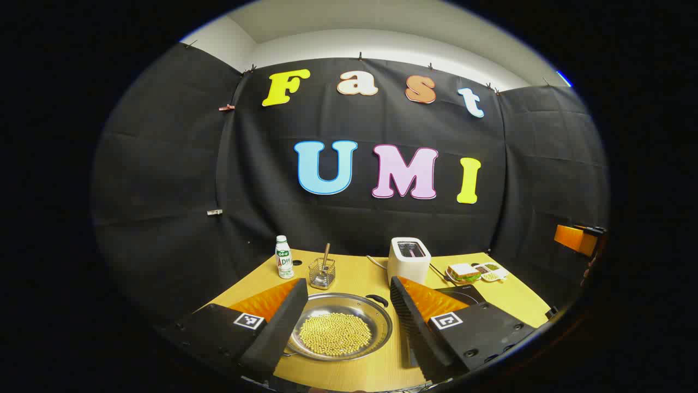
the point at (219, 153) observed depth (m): 0.835
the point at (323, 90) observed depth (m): 0.816
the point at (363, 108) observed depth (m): 0.818
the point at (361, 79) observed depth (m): 0.781
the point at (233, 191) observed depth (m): 0.892
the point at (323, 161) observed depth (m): 0.874
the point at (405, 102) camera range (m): 0.794
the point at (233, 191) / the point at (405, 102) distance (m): 1.170
